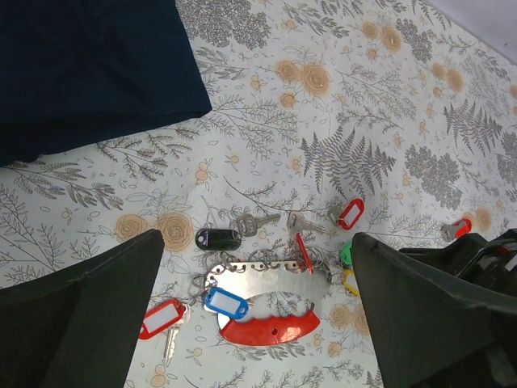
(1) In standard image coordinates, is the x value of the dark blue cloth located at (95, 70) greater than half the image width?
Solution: no
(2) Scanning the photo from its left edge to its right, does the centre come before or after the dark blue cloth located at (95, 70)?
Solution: after
